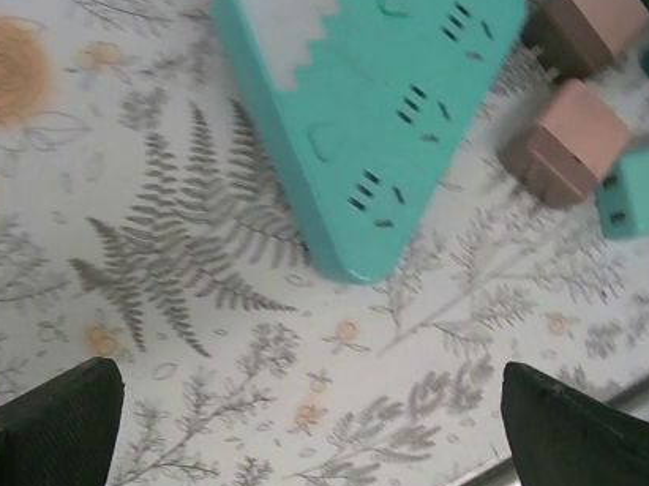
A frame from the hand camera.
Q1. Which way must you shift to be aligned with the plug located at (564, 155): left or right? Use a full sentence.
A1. With the gripper as reference, the plug located at (564, 155) sits to the right.

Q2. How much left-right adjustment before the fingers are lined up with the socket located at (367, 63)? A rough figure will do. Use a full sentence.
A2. Relative to the jaws, the side-to-side position of the socket located at (367, 63) is 2 cm to the right.

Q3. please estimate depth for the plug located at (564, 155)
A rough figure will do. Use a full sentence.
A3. The distance from the camera to the plug located at (564, 155) is 28 cm.

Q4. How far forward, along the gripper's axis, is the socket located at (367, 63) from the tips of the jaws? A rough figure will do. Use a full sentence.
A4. For the fingertips to be even with the socket located at (367, 63), the arm must advance 15 cm.

